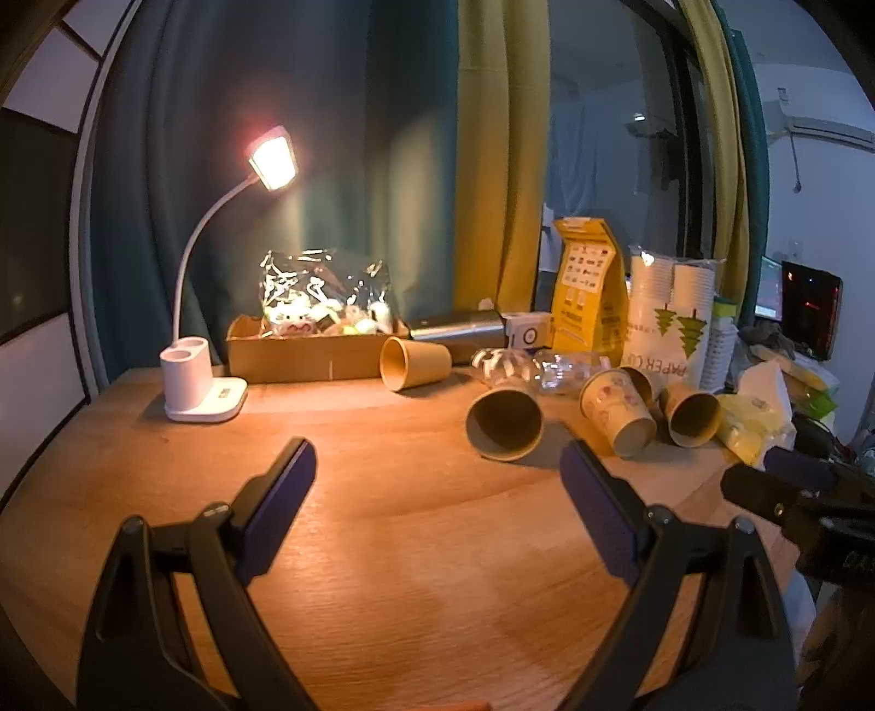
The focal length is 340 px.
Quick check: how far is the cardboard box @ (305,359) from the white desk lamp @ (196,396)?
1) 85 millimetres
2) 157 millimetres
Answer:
2
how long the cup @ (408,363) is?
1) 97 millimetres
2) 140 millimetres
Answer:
1
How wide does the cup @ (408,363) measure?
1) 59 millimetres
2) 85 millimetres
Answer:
1
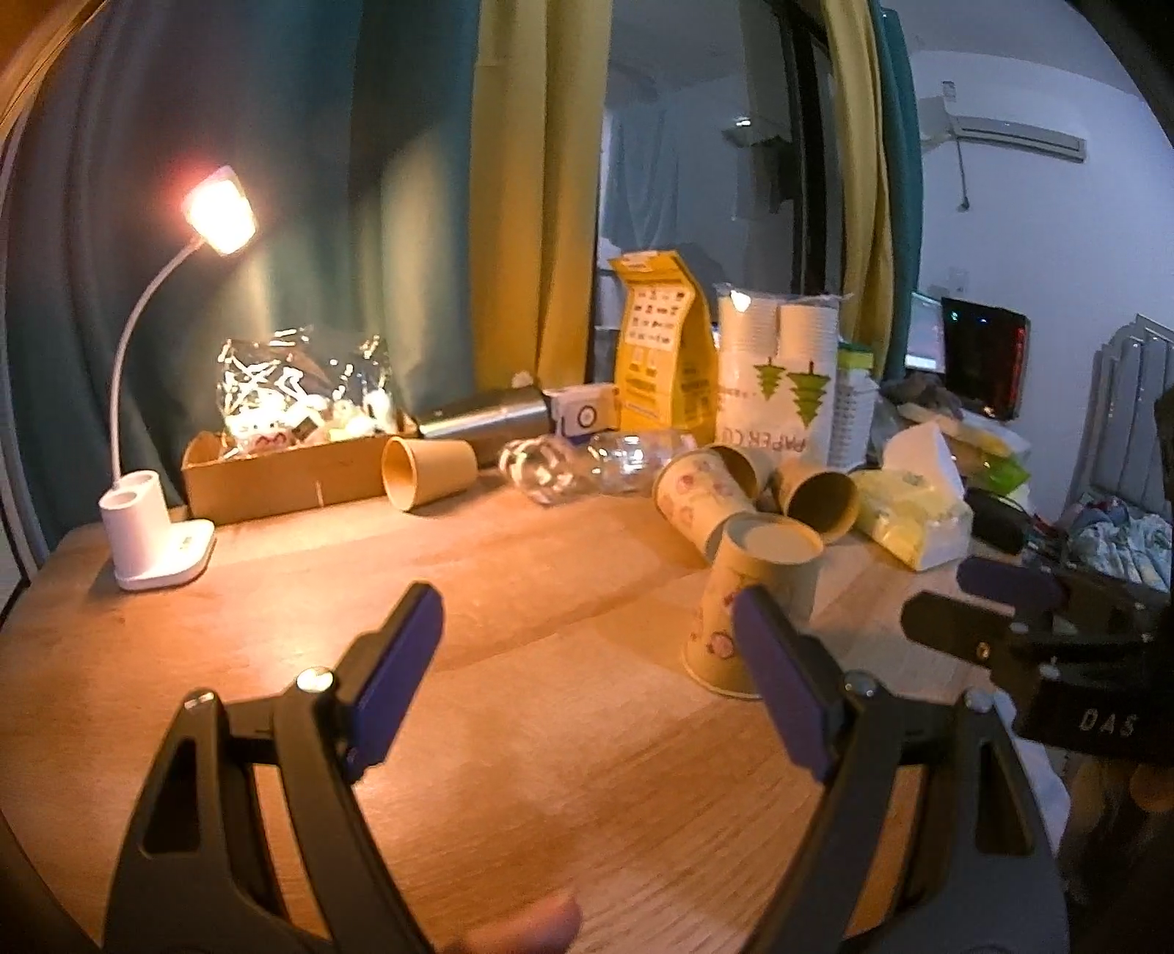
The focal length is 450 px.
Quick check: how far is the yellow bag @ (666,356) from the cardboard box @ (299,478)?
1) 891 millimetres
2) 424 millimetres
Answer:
2
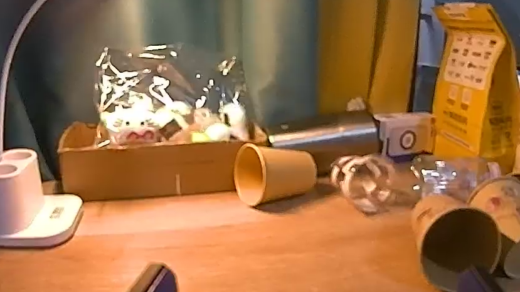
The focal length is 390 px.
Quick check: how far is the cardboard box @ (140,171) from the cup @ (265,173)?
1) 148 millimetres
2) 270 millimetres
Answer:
1
